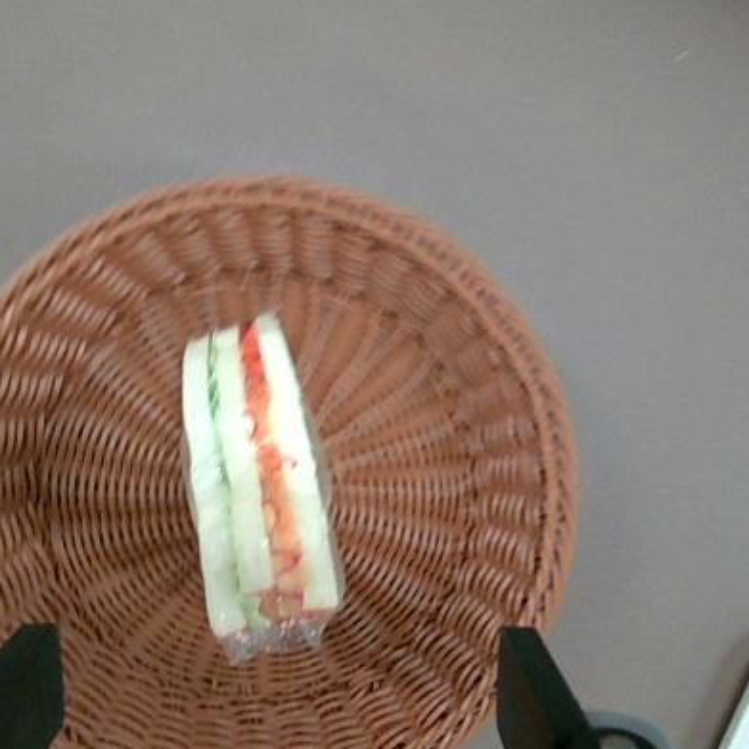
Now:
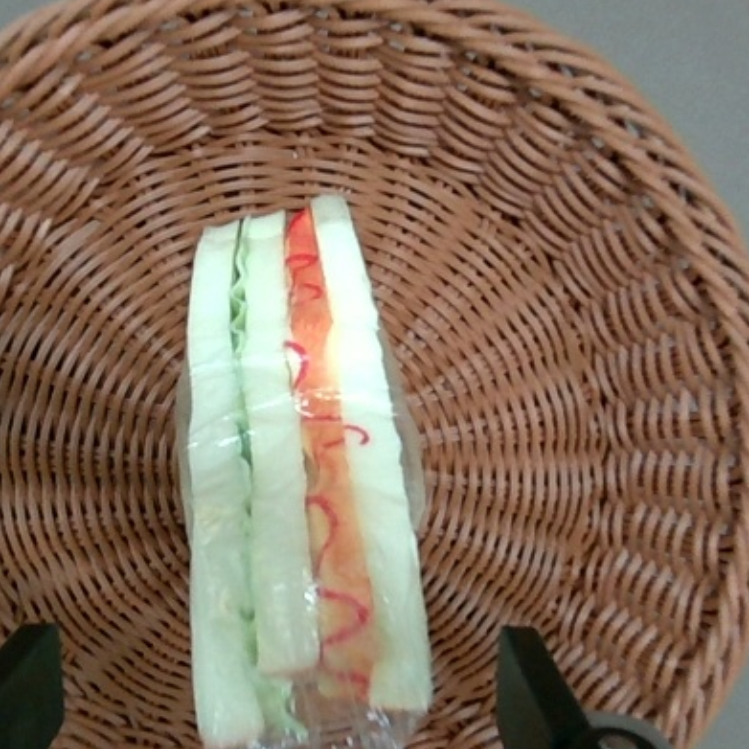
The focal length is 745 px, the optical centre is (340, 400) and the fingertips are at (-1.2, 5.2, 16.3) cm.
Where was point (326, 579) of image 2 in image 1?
[275, 543]
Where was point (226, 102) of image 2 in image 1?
[195, 257]
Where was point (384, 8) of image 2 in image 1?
[288, 204]
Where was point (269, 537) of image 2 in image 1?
[241, 521]
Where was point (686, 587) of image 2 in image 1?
[525, 544]
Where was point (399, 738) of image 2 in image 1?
[321, 624]
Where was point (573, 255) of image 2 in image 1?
[433, 332]
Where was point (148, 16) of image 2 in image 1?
[145, 223]
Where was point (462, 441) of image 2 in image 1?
[370, 463]
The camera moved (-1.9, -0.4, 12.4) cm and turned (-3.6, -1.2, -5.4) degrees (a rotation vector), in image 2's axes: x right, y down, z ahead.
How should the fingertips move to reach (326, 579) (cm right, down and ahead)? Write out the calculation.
Match in image 1: (275, 543)
Lens distortion: small
Corrected for the turn = (275, 543) rotated by (3.6, 1.2, 5.4) degrees = (280, 489)
Parallax in y = 489 − 579 = -90 px
Pixels from centre = 489 − 400 = 89 px
Depth = (focal length × move down − pixels from centre × move ahead) / parallax = (745 × (-0.4) − 89 × 12.4) / (-90) = (-298 − 1103.6) / (-90) = -1401.6 / (-90) = 15.6 cm
Right of the camera = (x − centre x) × depth / focal length = (326 − 340) × 15.6 / 745 = -0.3 cm
Down from the camera = (y − centre y) × depth / focal length = (579 − 400) × 15.6 / 745 = 3.7 cm
Offset = (right, down, depth) − fingertips = (-0.3, 3.7, 15.6) − (-1.2, 5.2, 16.3) = (0.9, -1.5, -0.7) cm
Between the fingers? maybe
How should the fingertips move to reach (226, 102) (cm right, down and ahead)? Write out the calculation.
Match in image 1: (195, 257)
Lens distortion: small
Corrected for the turn = (195, 257) rotated by (3.6, 1.2, 5.4) degrees = (226, 196)
Parallax in y = 196 − 102 = 94 px
Pixels from centre = 196 − 400 = -204 px
Depth = (focal length × move down − pixels from centre × move ahead) / parallax = (745 × (-0.4) − (-204) × 12.4) / 94 = (-298 − (-2529.6)) / 94 = 2231.6 / 94 = 23.7 cm
Right of the camera = (x − centre x) × depth / focal length = (226 − 340) × 23.7 / 745 = -3.6 cm
Down from the camera = (y − centre y) × depth / focal length = (102 − 400) × 23.7 / 745 = -9.5 cm
Offset = (right, down, depth) − fingertips = (-3.6, -9.5, 23.7) − (-1.2, 5.2, 16.3) = (-2.4, -14.7, 7.4) cm
Between the fingers? no
